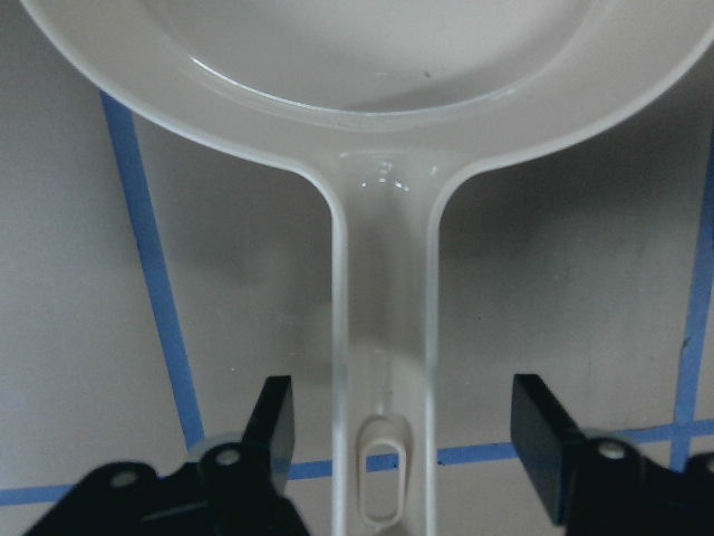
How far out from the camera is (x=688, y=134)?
209 millimetres

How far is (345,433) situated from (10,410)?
0.17 m

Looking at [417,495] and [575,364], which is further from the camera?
[575,364]

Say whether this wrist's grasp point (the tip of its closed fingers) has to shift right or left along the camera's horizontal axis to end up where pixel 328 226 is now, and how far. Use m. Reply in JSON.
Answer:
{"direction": "left", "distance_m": 0.027}

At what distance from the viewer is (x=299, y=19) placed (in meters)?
0.18

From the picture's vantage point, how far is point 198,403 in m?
0.24

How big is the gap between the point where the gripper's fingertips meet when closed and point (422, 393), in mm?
20

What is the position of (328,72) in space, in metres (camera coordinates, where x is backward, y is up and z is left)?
(-0.191, 0.072, 0.014)

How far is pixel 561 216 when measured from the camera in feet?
0.72

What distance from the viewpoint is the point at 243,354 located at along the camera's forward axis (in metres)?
0.23

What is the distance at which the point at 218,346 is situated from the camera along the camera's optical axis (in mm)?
230

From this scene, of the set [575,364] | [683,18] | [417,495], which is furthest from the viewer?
[575,364]

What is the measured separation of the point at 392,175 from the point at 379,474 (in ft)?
0.51

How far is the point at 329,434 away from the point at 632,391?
14.6cm

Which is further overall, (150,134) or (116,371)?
(116,371)

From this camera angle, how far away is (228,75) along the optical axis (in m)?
0.19

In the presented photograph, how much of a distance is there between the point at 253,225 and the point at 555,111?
0.12 metres

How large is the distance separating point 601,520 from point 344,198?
0.12 m

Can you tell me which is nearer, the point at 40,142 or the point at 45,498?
the point at 40,142

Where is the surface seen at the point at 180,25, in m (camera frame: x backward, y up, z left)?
(-0.182, 0.085, 0.065)

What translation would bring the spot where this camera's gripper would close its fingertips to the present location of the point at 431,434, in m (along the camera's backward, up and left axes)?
(-0.018, -0.018, -0.011)

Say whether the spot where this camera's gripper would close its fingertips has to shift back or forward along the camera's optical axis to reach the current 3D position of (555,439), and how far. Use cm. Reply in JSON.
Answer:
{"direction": "back", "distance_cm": 4.2}

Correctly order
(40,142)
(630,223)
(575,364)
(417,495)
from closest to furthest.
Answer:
1. (417,495)
2. (40,142)
3. (630,223)
4. (575,364)

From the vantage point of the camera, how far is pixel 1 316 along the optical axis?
0.22m

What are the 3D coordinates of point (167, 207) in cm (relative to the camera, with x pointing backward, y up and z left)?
(-21.0, 2.4, 8.0)

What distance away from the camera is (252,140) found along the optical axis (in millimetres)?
167

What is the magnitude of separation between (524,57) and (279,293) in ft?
0.44
